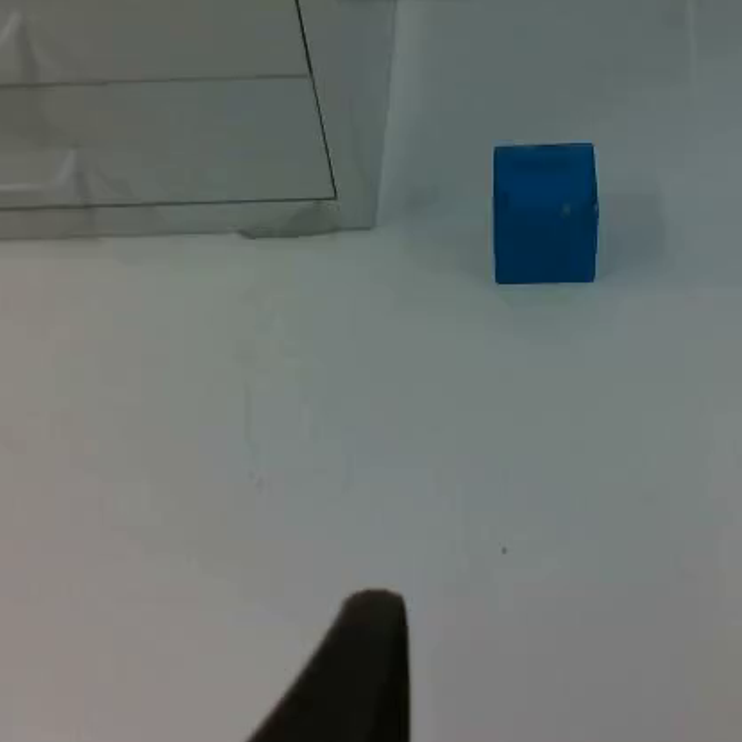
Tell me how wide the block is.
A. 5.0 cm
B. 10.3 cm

A

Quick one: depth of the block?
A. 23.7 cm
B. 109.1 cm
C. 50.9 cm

C

